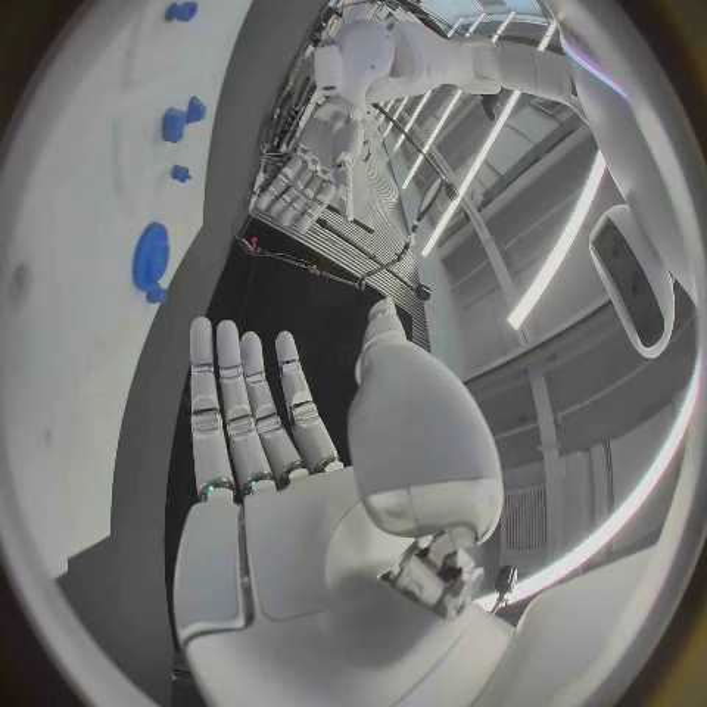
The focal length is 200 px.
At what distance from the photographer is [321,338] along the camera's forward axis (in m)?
1.095

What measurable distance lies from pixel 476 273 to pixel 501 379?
1.498 m

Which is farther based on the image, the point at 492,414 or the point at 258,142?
the point at 492,414

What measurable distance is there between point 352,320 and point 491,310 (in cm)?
220.2

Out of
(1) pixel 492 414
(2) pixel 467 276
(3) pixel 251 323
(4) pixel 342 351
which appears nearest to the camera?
(3) pixel 251 323

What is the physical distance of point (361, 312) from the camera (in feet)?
4.205

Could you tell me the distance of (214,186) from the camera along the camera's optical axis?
26.3 centimetres

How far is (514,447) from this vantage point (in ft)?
6.035

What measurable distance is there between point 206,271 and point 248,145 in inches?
10.85

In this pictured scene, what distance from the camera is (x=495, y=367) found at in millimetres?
1747

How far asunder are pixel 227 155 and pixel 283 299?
0.763 meters

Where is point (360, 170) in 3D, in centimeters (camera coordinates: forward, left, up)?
(83.2, -6.5, 72.8)

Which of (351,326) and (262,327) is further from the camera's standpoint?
(351,326)

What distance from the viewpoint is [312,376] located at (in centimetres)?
102.3

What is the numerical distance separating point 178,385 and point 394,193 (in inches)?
126.87

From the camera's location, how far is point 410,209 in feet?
8.950

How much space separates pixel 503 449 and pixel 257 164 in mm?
3080

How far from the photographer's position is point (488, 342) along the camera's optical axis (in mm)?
2230

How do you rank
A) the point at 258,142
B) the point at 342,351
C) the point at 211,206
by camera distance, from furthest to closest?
the point at 342,351 > the point at 258,142 > the point at 211,206

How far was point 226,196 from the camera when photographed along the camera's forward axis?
1.174 feet

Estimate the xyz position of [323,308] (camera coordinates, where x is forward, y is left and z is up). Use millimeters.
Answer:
(1134, 137, 204)

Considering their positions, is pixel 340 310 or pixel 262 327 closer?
pixel 262 327

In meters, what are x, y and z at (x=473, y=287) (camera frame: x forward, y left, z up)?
(2.554, -1.884, 0.772)
